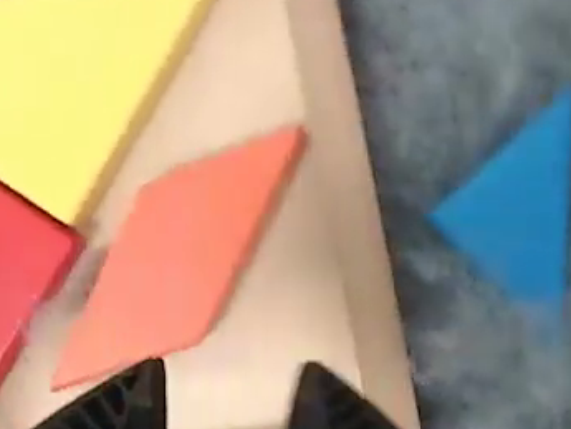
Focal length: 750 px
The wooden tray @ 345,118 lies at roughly 15.4 cm from the camera.
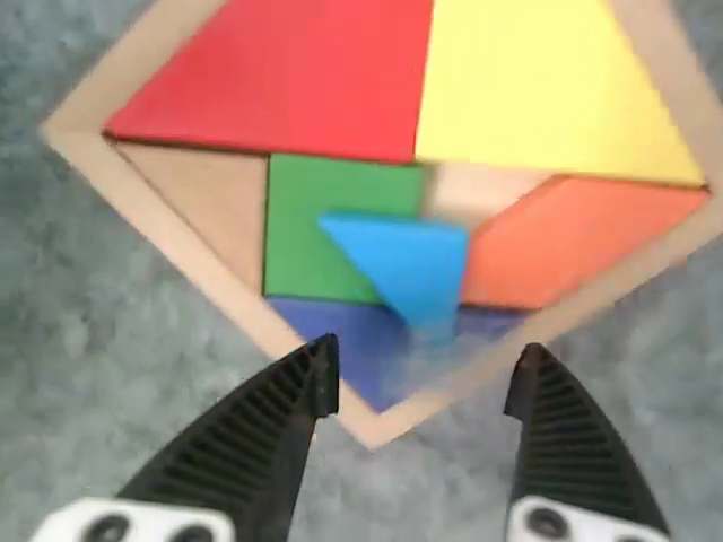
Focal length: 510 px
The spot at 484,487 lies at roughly 17.5 cm from the camera.
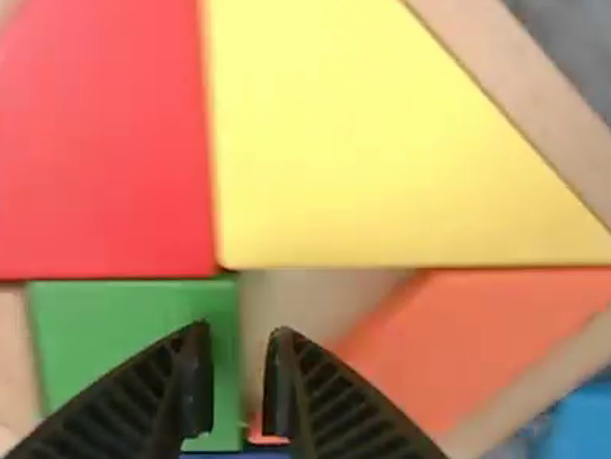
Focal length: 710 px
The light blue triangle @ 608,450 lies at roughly 14.2 cm from the camera.
